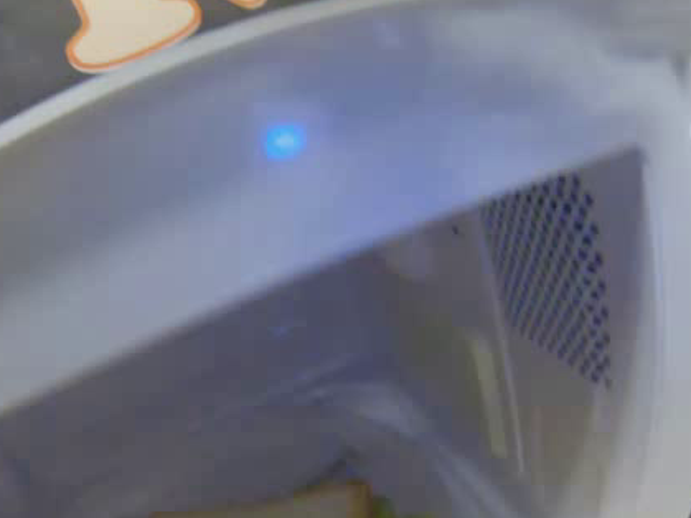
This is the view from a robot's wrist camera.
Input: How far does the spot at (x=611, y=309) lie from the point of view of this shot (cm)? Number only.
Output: 10.5
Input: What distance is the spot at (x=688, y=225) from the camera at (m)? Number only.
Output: 0.083
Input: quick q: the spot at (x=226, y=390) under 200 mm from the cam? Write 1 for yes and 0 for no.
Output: 0
